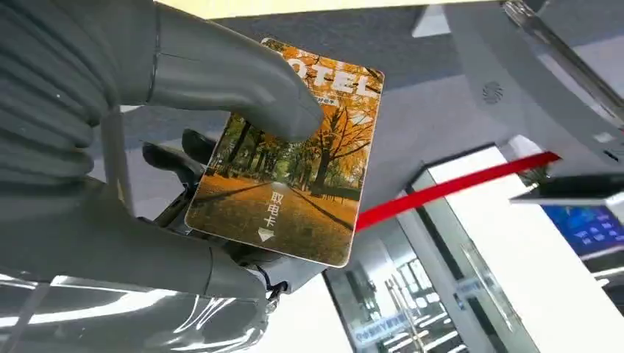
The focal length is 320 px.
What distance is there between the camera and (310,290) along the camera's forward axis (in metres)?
2.996
